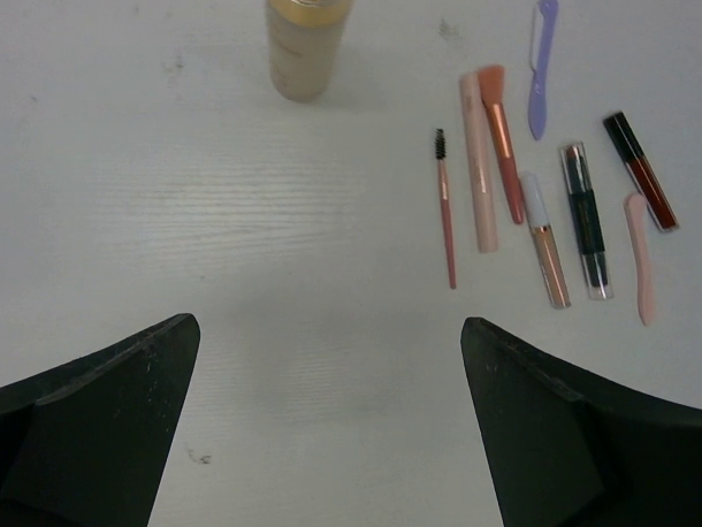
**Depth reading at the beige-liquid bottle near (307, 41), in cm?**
roughly 22.2 cm

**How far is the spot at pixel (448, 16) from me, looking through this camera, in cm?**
roughly 32.9 cm

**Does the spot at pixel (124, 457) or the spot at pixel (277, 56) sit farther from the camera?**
the spot at pixel (277, 56)

